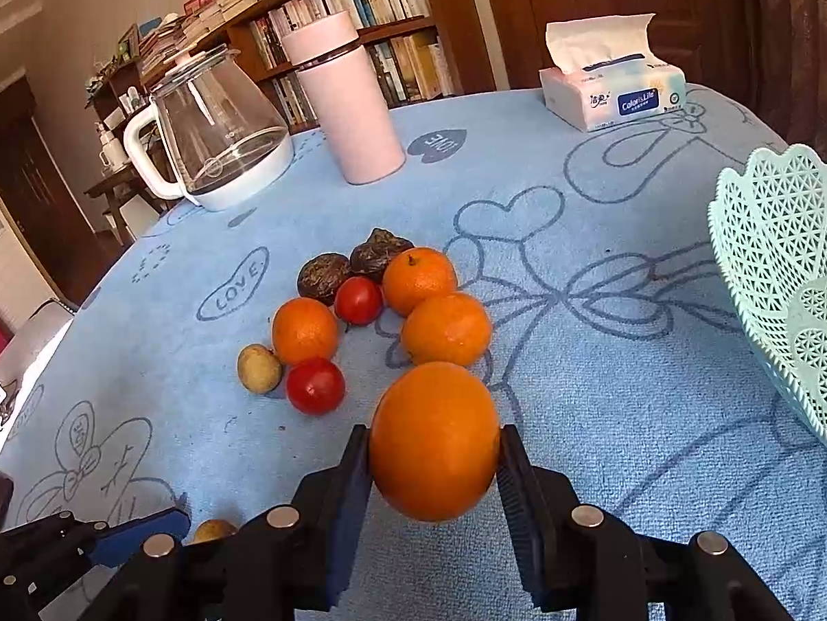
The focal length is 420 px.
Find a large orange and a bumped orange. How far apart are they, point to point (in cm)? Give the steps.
Large orange: pixel (434, 444), depth ≈ 10.2 cm
Bumped orange: pixel (445, 330), depth ≈ 18.5 cm
Offset across the image ≈ 2.9 cm
Depth offset = 18.5 − 10.2 = 8.3 cm
Total distance = √(offset across the image² + depth offset²) = √(2.9² + 8.3²) = 8.8 cm
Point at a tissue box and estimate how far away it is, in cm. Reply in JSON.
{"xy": [613, 91], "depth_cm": 30.7}
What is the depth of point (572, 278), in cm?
22.0
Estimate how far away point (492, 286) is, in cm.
23.2
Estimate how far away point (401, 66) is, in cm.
108.2
